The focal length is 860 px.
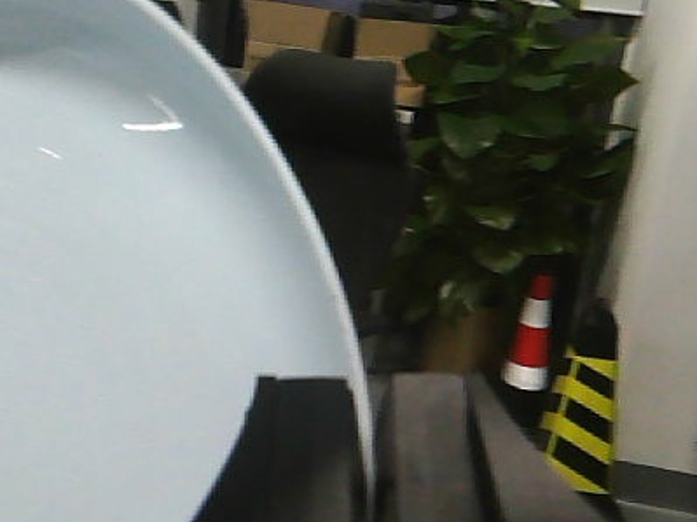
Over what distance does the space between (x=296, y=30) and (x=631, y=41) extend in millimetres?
1065

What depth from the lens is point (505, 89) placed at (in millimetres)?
2516

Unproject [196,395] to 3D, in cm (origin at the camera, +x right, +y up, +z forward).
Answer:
(-2.6, -2.3, 15.1)

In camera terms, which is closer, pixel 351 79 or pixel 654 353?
pixel 351 79

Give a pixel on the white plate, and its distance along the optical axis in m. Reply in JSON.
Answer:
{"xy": [14, 332], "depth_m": 0.162}

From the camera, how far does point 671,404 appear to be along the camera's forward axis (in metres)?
2.28

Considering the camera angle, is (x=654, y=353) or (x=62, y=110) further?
(x=654, y=353)

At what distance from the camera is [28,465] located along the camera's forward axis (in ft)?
0.52

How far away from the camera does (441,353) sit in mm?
2825

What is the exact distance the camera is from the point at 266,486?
0.290ft

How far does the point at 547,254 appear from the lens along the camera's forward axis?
2543mm

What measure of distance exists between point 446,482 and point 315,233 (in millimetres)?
55

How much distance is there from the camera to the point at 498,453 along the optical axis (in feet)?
0.30

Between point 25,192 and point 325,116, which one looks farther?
point 325,116

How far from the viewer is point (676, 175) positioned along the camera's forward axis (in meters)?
2.18

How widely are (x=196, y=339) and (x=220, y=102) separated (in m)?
0.04

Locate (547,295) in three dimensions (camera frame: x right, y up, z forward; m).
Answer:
(0.600, -0.104, 2.610)

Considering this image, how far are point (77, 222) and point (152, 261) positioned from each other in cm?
1.7
